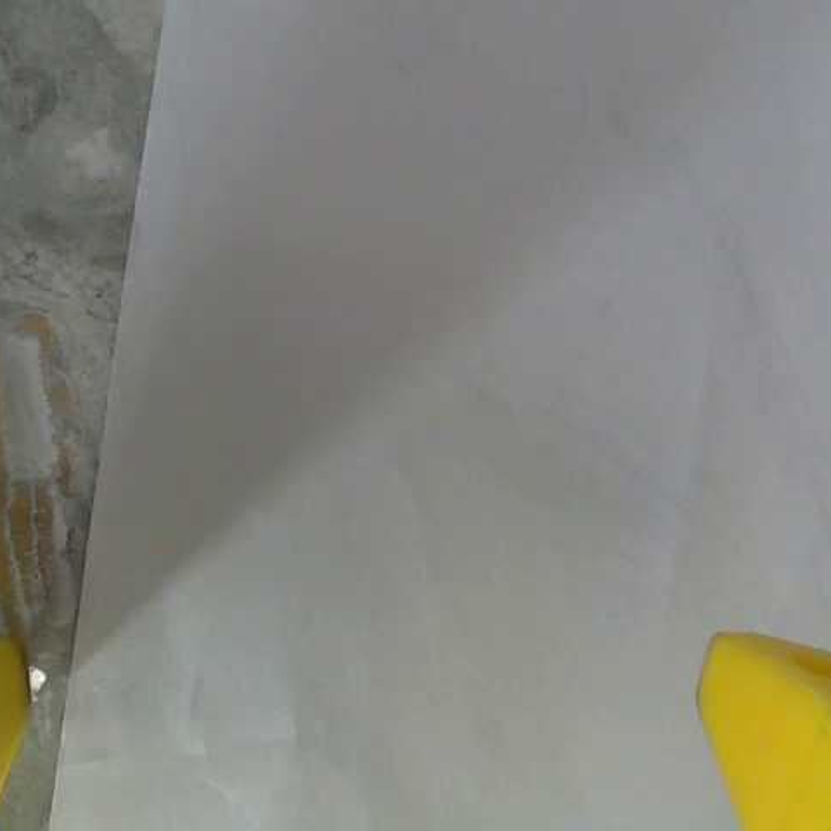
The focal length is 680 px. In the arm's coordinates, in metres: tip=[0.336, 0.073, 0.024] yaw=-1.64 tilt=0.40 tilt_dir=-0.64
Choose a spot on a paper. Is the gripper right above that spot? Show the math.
Paper: at (502, 405)
Spot straight below the gripper: (345, 638)
Offset right in the image ≈ 0.024 m
Offset up in the image ≈ 0.035 m
Image right, in the arm's axes = (cos(yaw), sin(yaw)) = (cos(-1.64), sin(-1.64)) = (-0.069, -0.998)
Image up, in the arm's axes = (-sin(yaw), cos(yaw)) = (0.998, -0.069)
Move = offset right × image right + offset up × image up = 0.024 × (-0.069, -0.998) + 0.035 × (0.998, -0.069) = (0.033, -0.026) m
New position = tip + move = (0.336, 0.073) + (0.033, -0.026) = (0.369, 0.047) m
Length of the move = √(0.033² + (-0.026)²) = 0.042 m
Lined up (within 0.02 m)? 0.042 ≥ 0.02, so no
